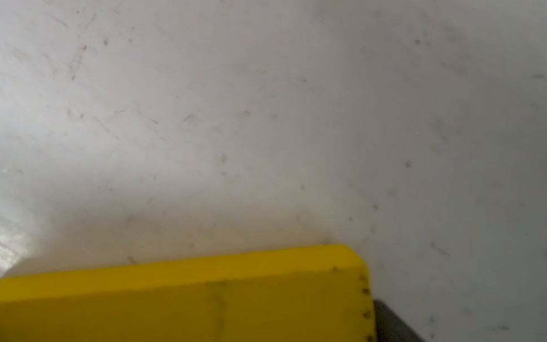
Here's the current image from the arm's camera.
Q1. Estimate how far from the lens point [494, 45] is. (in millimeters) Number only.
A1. 115

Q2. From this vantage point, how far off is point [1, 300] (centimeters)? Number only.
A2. 7.6

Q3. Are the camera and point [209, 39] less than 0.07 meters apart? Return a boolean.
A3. False

